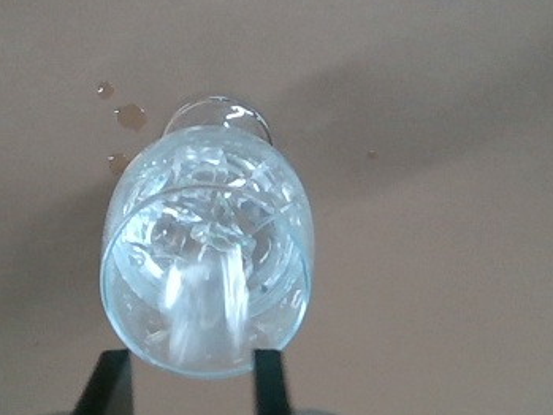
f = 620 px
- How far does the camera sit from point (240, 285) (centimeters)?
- about 18.7 centimeters
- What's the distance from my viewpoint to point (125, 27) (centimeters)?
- about 35.1 centimeters
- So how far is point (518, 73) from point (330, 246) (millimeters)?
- about 156 millimeters
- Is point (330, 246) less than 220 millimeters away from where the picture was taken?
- no
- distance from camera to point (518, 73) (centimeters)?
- about 37.4 centimeters
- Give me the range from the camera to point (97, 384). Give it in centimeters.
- about 14.0 centimeters
